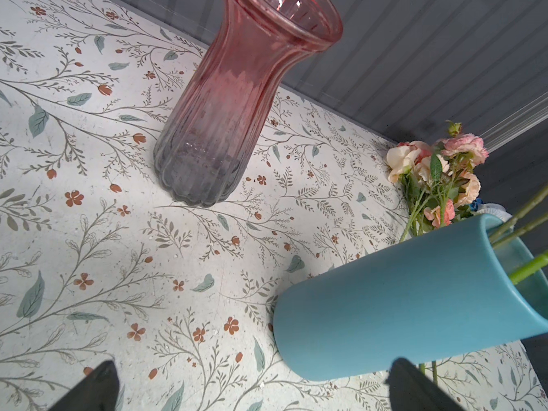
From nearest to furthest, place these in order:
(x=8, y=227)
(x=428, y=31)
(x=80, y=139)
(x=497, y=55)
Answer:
(x=8, y=227) < (x=80, y=139) < (x=428, y=31) < (x=497, y=55)

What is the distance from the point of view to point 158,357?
9.06 inches

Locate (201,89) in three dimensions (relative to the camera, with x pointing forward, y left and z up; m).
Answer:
(0.230, 0.061, 0.090)

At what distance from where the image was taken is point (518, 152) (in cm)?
73.0

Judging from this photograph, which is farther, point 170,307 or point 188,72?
point 188,72

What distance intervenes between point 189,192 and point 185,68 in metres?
0.239

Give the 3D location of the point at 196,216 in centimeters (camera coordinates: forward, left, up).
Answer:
(31.7, 9.2, -1.2)

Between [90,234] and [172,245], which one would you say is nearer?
[90,234]

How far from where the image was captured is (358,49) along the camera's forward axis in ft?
1.847

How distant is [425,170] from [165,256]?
52.5 cm

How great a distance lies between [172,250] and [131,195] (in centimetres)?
7.2

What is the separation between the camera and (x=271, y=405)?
0.865 ft

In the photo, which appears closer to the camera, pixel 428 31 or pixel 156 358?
pixel 156 358

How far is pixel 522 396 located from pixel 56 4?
3.022ft

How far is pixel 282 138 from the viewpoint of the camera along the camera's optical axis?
0.479m

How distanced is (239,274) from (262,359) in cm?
8.7

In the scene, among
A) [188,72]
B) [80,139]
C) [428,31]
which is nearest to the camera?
[80,139]

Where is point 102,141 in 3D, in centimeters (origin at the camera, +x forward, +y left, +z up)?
(29.7, 19.2, 6.7)

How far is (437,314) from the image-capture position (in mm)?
178

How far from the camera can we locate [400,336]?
0.197m

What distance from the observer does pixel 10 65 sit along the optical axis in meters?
0.279

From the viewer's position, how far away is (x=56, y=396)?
18.3 centimetres

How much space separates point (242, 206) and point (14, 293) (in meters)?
0.239
